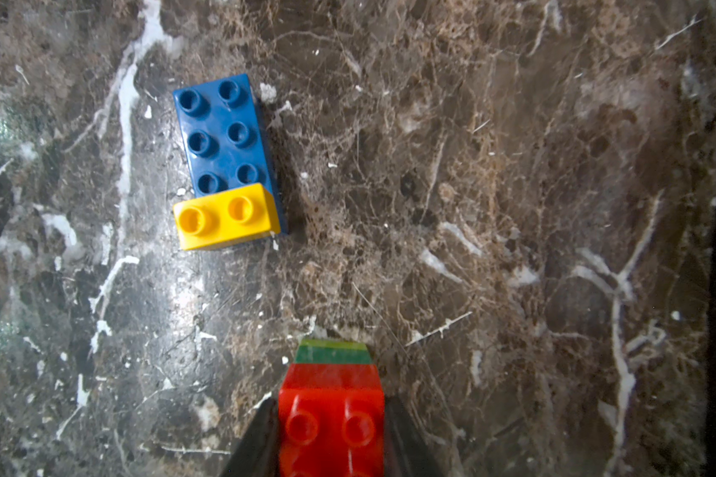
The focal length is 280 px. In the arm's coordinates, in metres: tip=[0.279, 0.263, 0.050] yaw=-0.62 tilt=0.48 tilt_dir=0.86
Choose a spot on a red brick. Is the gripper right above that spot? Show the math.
Red brick: at (332, 439)
Where the gripper would land: (333, 413)
Error right in the picture ≈ -0.002 m
Error up in the picture ≈ 0.000 m
Picture right, in the arm's axes = (cos(yaw), sin(yaw)) = (cos(-0.62), sin(-0.62)) = (0.814, -0.581)
Picture up, in the arm's axes = (-sin(yaw), cos(yaw)) = (0.581, 0.814)
Move = error right × picture right + error up × picture up = -0.002 × (0.814, -0.581) + 0.000 × (0.581, 0.814) = (-0.002, 0.001) m
New position = tip + move = (0.279, 0.263) + (-0.002, 0.001) = (0.277, 0.264) m
Distance to move = √((-0.002)² + 0.001²) = 0.002 m
Lined up (within 0.02 m)? 0.002 < 0.02, so yes
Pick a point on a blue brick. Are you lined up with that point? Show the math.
Blue brick: at (221, 131)
Where the gripper would land: (333, 413)
Error right in the picture ≈ -0.046 m
Error up in the picture ≈ 0.097 m
Picture right, in the arm's axes = (cos(yaw), sin(yaw)) = (cos(-0.62), sin(-0.62)) = (0.814, -0.581)
Picture up, in the arm's axes = (-sin(yaw), cos(yaw)) = (0.581, 0.814)
Move = error right × picture right + error up × picture up = -0.046 × (0.814, -0.581) + 0.097 × (0.581, 0.814) = (0.019, 0.106) m
New position = tip + move = (0.279, 0.263) + (0.019, 0.106) = (0.298, 0.369) m
Distance to move = √(0.019² + 0.106²) = 0.108 m
Lined up (within 0.02 m)? 0.108 ≥ 0.02, so no
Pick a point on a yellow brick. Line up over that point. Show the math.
Yellow brick: at (226, 217)
Where the gripper would land: (333, 413)
Error right in the picture ≈ -0.038 m
Error up in the picture ≈ 0.062 m
Picture right, in the arm's axes = (cos(yaw), sin(yaw)) = (cos(-0.62), sin(-0.62)) = (0.814, -0.581)
Picture up, in the arm's axes = (-sin(yaw), cos(yaw)) = (0.581, 0.814)
Move = error right × picture right + error up × picture up = -0.038 × (0.814, -0.581) + 0.062 × (0.581, 0.814) = (0.005, 0.073) m
New position = tip + move = (0.279, 0.263) + (0.005, 0.073) = (0.284, 0.336) m
Distance to move = √(0.005² + 0.073²) = 0.073 m
Lined up to begin with (within 0.02 m)? 0.073 ≥ 0.02, so no
